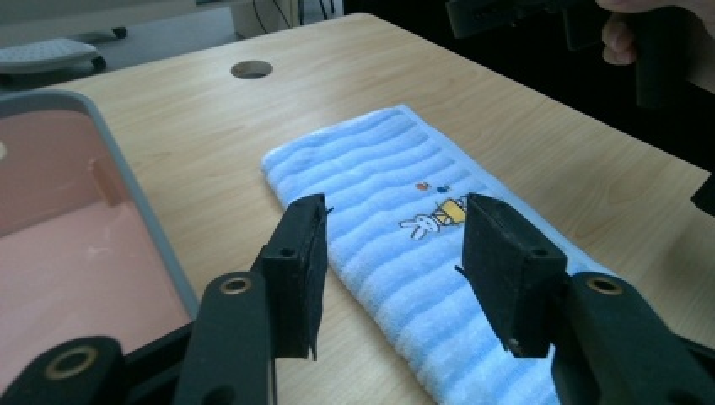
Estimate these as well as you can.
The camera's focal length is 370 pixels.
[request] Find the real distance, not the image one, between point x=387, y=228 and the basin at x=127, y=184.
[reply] around 15.1 cm
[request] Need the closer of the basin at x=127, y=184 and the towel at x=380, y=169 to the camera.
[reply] the basin
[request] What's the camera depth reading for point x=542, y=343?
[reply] around 7.6 cm
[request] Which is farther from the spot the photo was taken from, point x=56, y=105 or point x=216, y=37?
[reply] point x=216, y=37
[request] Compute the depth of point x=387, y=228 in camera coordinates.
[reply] around 24.7 cm
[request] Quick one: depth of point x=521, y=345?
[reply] around 7.7 cm
